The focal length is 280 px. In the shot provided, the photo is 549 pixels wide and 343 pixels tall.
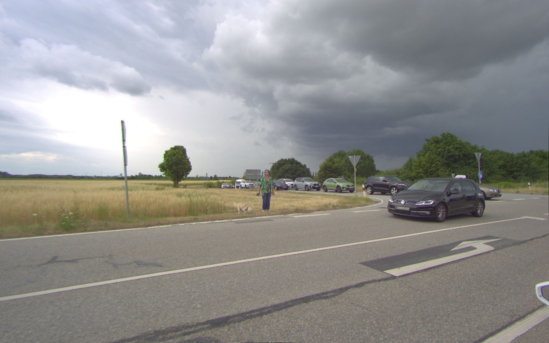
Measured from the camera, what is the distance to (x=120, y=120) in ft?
28.0

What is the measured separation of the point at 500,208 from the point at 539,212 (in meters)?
1.28

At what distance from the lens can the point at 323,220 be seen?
8.71 metres

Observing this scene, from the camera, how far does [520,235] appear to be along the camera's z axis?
277 inches

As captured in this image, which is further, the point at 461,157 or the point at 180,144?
the point at 180,144

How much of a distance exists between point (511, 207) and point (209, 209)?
532 inches

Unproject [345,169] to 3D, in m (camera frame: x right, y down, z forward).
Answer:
(13.42, -0.68, 54.89)

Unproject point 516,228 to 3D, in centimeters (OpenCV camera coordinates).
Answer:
(681, 149, 798)

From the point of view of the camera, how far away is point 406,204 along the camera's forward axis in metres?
10.0

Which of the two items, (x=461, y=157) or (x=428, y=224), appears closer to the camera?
(x=428, y=224)

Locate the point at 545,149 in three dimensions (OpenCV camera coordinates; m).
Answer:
(53.78, -4.57, 56.27)

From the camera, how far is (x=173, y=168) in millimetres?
56657

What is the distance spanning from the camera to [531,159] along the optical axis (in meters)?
47.4

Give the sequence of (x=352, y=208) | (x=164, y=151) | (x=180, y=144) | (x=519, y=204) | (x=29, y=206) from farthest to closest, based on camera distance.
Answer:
(x=164, y=151), (x=180, y=144), (x=519, y=204), (x=352, y=208), (x=29, y=206)

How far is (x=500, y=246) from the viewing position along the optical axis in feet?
19.5

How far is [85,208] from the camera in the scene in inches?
346

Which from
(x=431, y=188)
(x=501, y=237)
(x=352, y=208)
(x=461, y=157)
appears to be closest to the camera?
(x=501, y=237)

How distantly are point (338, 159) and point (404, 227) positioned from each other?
50.2 meters

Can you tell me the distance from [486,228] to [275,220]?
5.99 m

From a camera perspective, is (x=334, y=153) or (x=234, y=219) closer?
(x=234, y=219)

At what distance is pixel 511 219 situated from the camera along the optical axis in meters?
9.43

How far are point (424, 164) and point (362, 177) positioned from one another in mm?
10610

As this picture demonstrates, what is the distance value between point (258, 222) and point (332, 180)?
23363mm
